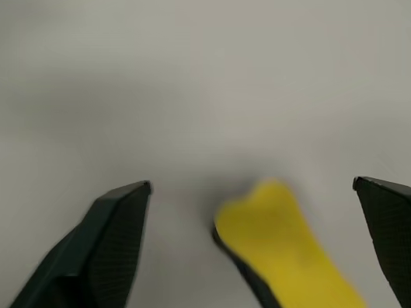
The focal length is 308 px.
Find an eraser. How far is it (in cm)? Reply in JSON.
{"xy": [290, 265], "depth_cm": 13.3}
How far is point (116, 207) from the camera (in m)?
0.074
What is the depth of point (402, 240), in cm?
7.6
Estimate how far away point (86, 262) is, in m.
0.060
